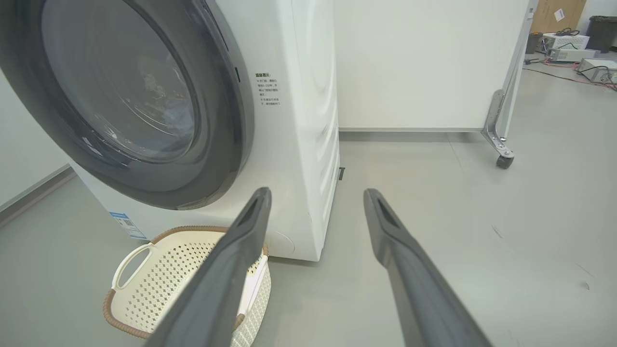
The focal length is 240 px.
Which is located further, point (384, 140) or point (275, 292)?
point (384, 140)

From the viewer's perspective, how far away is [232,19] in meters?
0.288

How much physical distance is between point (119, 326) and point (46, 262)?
566 mm

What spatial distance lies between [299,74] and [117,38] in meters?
0.250

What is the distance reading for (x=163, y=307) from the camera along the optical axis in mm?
526

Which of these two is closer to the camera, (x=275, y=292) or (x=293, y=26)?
(x=293, y=26)

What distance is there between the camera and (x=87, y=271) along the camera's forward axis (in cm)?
63.9

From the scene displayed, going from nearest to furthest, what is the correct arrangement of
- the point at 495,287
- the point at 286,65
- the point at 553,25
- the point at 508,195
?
the point at 286,65
the point at 495,287
the point at 508,195
the point at 553,25

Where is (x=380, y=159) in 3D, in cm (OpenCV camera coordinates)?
(29.8, -5.2, 95.5)

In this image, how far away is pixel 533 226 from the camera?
0.619 metres

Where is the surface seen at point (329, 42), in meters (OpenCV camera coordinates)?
(0.056, -0.309, 0.560)

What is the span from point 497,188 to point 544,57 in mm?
2214

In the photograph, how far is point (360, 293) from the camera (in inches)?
20.74

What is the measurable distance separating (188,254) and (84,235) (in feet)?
1.543

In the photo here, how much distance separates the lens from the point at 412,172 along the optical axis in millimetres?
864

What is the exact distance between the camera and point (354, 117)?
39.46 inches

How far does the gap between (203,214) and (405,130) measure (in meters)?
0.840

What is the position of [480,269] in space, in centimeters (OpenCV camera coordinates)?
(40.8, 22.7, 54.2)

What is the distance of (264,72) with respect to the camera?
12.58 inches

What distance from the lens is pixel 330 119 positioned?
0.625 metres

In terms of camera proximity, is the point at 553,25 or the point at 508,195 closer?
the point at 508,195

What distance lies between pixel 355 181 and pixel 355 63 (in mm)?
437

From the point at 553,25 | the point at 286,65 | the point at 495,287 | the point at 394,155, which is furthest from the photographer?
the point at 553,25
